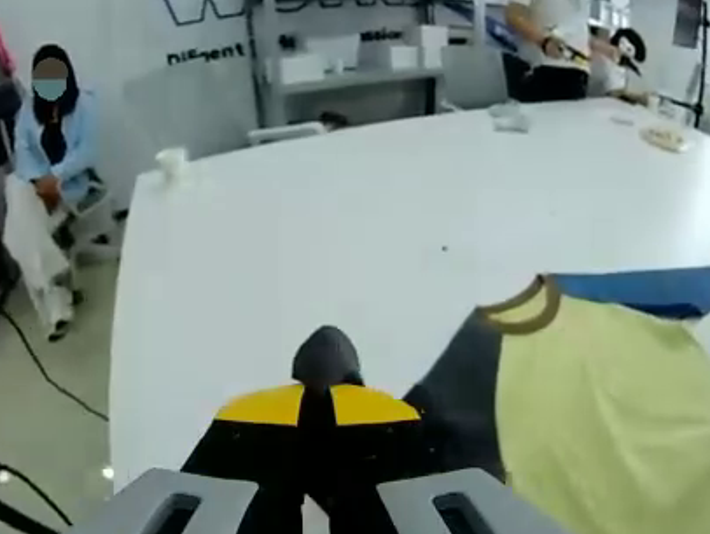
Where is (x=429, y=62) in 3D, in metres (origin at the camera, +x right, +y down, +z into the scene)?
(0.533, -1.350, 2.200)

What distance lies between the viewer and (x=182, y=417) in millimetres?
327

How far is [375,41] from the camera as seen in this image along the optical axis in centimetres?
246.7

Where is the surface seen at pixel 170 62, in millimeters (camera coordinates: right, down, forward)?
(-1190, -1310, 1934)

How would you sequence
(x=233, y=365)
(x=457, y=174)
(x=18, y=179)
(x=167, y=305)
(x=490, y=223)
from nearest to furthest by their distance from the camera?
(x=233, y=365), (x=167, y=305), (x=490, y=223), (x=457, y=174), (x=18, y=179)

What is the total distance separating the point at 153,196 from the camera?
716 millimetres

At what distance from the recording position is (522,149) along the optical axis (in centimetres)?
87.0

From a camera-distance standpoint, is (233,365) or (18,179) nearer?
(233,365)

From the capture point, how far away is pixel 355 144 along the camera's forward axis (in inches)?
35.87

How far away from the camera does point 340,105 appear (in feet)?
8.39

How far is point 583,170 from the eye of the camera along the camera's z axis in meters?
0.77

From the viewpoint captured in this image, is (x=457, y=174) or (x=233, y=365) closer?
(x=233, y=365)

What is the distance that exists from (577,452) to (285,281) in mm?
413

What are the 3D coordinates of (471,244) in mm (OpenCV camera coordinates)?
(179, -31, 554)

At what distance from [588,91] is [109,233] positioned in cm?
290.9

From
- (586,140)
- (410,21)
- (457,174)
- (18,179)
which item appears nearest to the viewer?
(457,174)

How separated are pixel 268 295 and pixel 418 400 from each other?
0.24m

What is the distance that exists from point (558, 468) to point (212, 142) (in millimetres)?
1206

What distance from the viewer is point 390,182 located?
72.5 centimetres

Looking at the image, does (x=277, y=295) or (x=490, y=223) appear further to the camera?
(x=490, y=223)

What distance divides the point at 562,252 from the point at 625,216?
245mm

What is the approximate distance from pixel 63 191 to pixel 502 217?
1.70 metres

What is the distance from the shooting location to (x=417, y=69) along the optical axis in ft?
7.10
